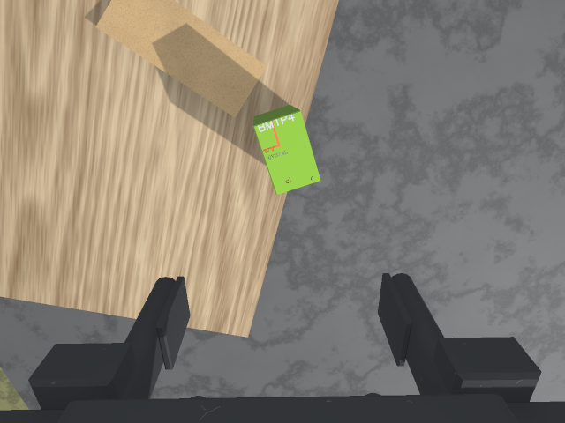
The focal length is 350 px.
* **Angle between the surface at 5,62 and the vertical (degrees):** 90
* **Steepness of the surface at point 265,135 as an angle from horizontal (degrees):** 0
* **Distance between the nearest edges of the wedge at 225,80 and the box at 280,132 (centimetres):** 1.4
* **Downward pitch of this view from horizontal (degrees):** 70
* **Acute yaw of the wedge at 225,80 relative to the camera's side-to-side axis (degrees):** 33
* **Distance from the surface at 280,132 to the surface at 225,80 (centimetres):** 10.5
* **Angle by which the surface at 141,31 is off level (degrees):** 12
